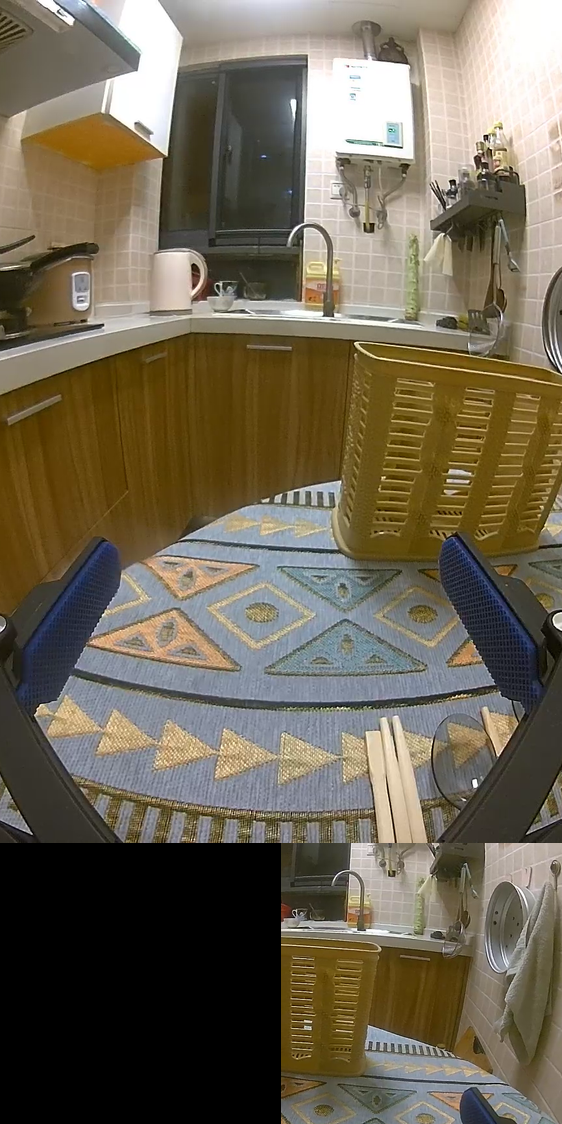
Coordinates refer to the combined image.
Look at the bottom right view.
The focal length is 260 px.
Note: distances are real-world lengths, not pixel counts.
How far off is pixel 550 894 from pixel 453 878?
1018 mm

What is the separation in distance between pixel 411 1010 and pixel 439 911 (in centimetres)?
68.6

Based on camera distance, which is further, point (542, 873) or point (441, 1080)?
point (542, 873)

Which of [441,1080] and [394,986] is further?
[394,986]

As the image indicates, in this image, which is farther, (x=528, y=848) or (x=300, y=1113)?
(x=528, y=848)

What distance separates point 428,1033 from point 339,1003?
1.126 m

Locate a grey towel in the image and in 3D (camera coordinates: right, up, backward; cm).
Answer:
[528,981], at (23.7, 1.0, -53.8)

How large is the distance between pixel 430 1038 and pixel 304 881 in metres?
1.419

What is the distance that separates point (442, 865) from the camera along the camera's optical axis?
124.6 cm

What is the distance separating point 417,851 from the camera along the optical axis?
166.0cm

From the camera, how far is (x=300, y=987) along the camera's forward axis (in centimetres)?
23.9

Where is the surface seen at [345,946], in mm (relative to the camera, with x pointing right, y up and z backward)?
(-91, 47, -305)

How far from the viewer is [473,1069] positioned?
0.353 meters

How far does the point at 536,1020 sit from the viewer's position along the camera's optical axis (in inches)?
21.37

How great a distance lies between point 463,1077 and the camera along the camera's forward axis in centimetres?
32.6

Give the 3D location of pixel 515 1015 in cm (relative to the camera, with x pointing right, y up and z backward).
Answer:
(21.3, -6.4, -55.1)

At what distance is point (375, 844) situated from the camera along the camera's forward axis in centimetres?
162.1

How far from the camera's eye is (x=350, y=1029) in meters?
0.268
